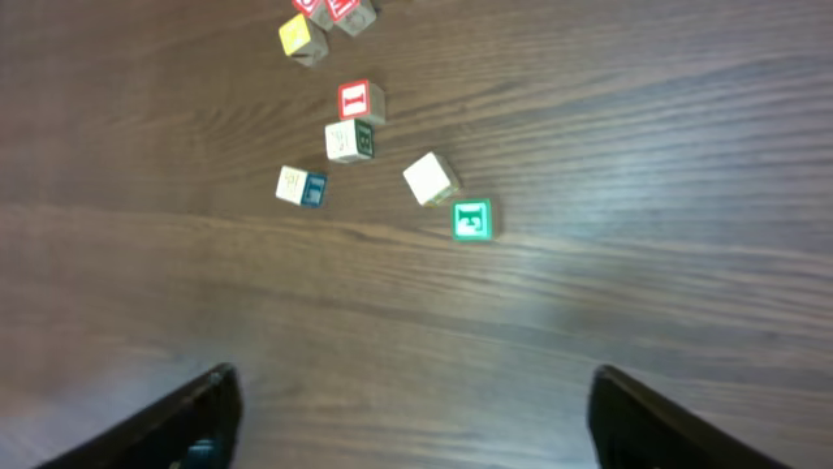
For the green-faced cube @ <348, 134> to line up with the gripper, a person would need to move it in this view to the right.
Best lateral move for the gripper to line up with the red-bordered white cube @ <359, 93>: left.
